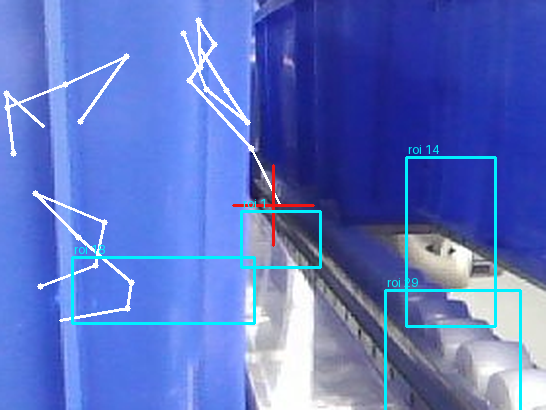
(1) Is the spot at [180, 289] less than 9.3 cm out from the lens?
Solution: Nope.
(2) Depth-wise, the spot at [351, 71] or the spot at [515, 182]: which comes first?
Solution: spot at [515, 182]
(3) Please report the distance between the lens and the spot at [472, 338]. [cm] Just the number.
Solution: 46.0
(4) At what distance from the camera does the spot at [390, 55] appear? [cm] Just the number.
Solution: 59.8
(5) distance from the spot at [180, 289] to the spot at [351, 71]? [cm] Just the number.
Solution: 41.8
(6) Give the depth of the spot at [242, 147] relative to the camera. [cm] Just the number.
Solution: 21.7
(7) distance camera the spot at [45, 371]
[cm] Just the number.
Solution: 19.3
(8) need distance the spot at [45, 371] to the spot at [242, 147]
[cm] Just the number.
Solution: 6.6
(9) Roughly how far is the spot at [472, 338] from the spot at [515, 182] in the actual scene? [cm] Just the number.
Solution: 7.4
